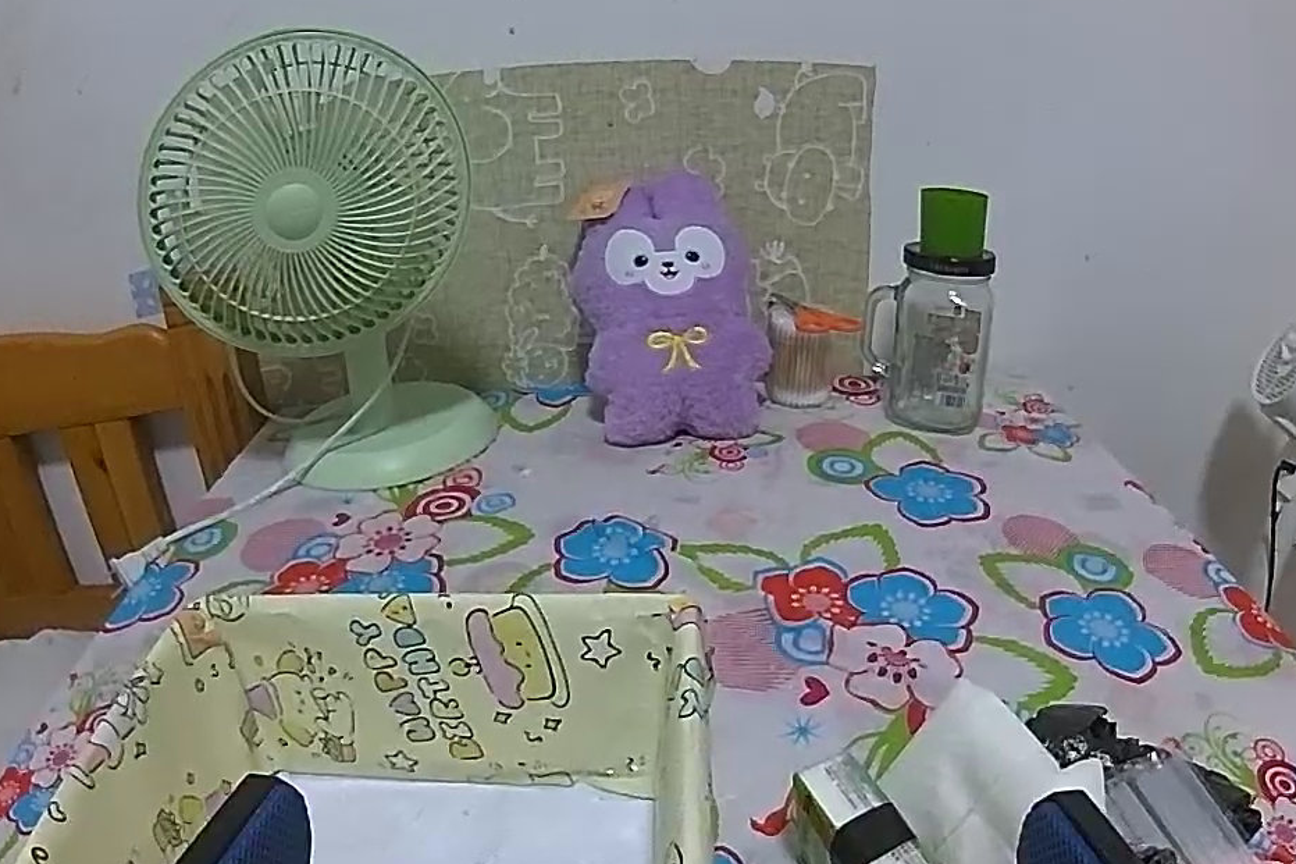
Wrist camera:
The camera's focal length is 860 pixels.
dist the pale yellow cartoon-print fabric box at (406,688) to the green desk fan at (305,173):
325 millimeters
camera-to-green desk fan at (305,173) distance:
442 millimeters
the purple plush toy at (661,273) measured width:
123 millimeters
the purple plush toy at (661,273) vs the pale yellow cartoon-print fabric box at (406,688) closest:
the pale yellow cartoon-print fabric box
